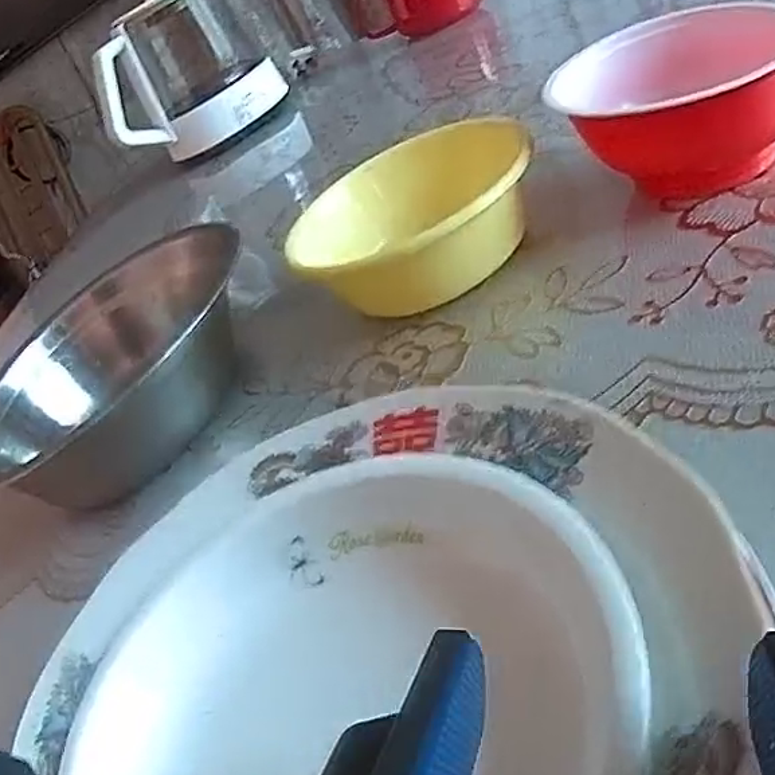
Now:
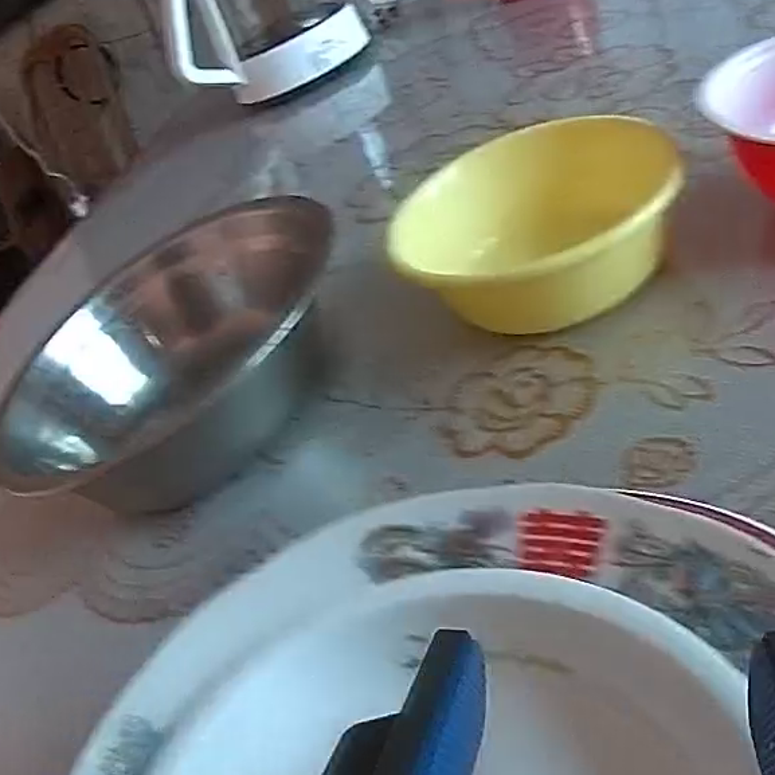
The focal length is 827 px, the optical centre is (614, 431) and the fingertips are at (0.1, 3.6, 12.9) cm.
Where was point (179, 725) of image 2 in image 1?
[107, 653]
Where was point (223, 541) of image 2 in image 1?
[156, 520]
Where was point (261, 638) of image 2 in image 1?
[170, 567]
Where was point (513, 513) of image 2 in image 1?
[368, 423]
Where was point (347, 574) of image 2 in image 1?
[238, 500]
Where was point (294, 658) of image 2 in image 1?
[197, 577]
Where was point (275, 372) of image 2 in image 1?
[193, 367]
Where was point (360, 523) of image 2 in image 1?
[250, 458]
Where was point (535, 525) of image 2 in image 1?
[384, 428]
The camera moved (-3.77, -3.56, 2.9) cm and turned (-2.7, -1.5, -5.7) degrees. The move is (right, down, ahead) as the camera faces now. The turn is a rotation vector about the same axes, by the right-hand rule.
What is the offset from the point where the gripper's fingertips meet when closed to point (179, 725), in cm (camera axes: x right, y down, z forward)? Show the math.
In image 1: (107, 653)
Lens distortion: too large to triangulate
Depth ≈ 17.3 cm
Right of the camera ≈ -10.7 cm
Down from the camera ≈ 7.2 cm
Offset = (right, down, depth) − fingertips = (-10.7, 7.2, 17.3) − (0.1, 3.6, 12.9) = (-10.8, 3.6, 4.4) cm
Is that point where the fingertips would close? no
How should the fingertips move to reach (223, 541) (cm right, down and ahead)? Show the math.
In image 1: (156, 520)
Lens distortion: noticeable, but triangulation still works here
Corrected for the turn = (156, 520) rotated by (2.7, 1.5, 5.7) degrees = (181, 436)
Parallax in y = 436 − 541 = -105 px
Pixels from centre = 436 − 431 = 5 px
Depth = (focal length × move down − pixels from centre × move ahead) ÷ parallax = (827 × (-3.56) − 5 × 2.9) ÷ (-105) = (-2944.12 − 14.5) ÷ (-105) = -2958.62 ÷ (-105) = 28.2 cm
Right of the camera ≈ -14.6 cm
Down from the camera ≈ 4.1 cm
Offset = (right, down, depth) − fingertips = (-14.6, 4.1, 28.2) − (0.1, 3.6, 12.9) = (-14.7, 0.5, 15.3) cm
Is that point where the fingertips would close? no
